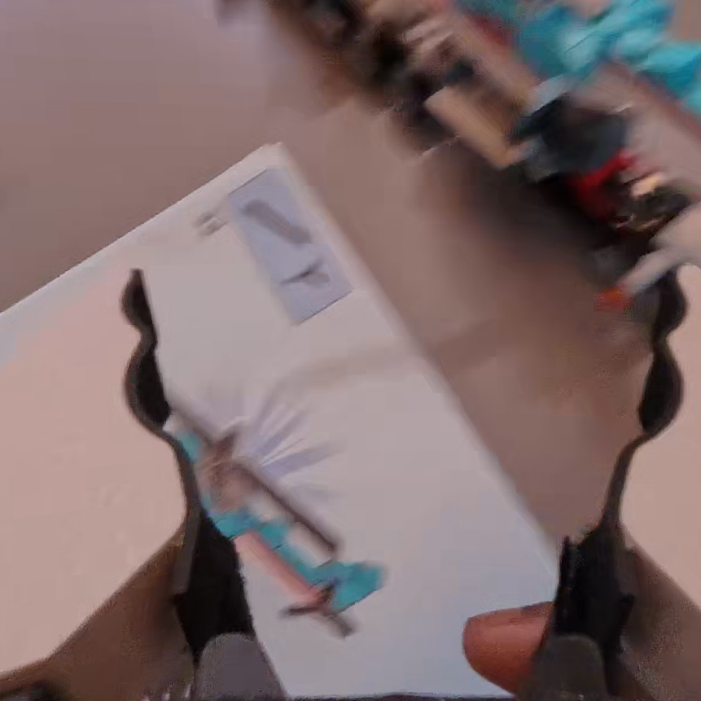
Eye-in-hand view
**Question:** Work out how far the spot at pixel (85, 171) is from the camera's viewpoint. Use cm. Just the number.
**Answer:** 25.3

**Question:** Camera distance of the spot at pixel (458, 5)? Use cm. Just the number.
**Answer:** 16.1

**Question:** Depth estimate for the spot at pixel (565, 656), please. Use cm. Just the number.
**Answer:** 6.1

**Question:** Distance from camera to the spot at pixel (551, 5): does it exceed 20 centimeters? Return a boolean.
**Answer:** False

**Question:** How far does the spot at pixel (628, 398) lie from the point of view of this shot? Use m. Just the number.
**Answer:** 0.177

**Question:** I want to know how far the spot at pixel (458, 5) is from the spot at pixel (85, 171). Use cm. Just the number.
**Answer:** 15.8

